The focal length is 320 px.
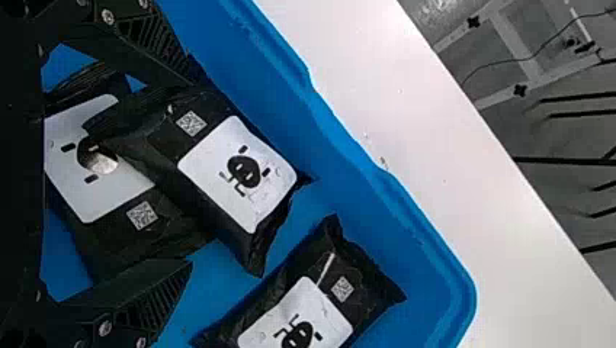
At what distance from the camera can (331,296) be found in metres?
0.228

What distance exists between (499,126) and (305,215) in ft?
4.919

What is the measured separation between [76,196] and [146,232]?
1.75 inches

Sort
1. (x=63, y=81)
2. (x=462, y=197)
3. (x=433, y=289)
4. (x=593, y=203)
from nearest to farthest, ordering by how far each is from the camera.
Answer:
1. (x=63, y=81)
2. (x=433, y=289)
3. (x=462, y=197)
4. (x=593, y=203)

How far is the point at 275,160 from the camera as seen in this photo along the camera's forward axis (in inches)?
8.63

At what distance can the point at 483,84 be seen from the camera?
4.738ft

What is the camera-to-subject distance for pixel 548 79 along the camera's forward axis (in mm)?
941

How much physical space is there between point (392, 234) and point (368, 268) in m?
0.035

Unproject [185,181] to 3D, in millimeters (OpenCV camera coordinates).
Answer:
(-76, 6, 194)

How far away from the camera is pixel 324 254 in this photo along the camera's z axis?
23.4 centimetres

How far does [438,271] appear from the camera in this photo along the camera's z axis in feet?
0.734

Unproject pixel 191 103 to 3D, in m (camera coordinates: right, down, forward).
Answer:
(-0.076, -0.045, 0.203)

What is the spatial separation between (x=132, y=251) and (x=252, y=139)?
0.339 ft

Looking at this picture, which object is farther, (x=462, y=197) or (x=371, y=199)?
(x=462, y=197)

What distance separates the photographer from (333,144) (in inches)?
8.28

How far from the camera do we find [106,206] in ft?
0.626

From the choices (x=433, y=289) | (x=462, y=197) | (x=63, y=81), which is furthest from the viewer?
(x=462, y=197)

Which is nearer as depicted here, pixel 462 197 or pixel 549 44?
pixel 462 197

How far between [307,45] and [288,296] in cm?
21.7

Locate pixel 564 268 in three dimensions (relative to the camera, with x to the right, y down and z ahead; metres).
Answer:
(0.305, 0.115, 0.371)

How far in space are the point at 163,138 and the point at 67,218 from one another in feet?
0.247

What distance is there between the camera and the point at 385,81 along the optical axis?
315mm

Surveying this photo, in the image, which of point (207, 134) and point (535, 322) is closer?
point (207, 134)
